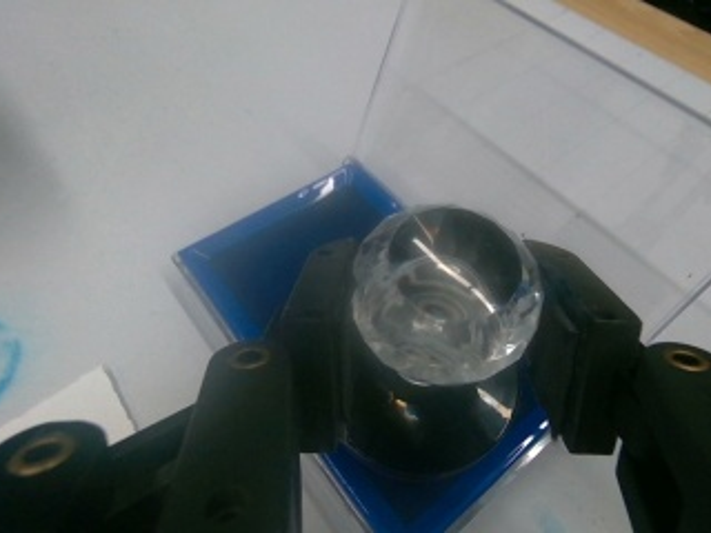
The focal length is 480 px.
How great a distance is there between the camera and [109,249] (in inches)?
8.25

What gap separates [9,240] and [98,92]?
0.101 m

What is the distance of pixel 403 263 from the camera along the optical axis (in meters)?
0.088

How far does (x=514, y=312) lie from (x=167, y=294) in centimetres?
15.2

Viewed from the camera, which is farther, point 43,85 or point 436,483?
point 43,85

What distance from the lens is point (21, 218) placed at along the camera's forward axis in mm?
220

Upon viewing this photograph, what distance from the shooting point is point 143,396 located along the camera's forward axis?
173mm

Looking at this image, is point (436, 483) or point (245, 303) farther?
point (245, 303)

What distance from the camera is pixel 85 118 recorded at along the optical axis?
10.14 inches

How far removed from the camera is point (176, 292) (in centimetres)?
19.7

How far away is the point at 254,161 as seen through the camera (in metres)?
0.239

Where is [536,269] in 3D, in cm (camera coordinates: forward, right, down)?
(8.7, 3.4, 0.1)

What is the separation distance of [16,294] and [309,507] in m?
0.141

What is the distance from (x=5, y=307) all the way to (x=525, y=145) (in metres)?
0.238

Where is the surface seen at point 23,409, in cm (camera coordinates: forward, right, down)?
(17.2, -11.1, 4.8)

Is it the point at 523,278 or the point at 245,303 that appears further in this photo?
the point at 245,303

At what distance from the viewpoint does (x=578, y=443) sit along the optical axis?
0.256 feet

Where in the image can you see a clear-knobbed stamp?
(445, 296)
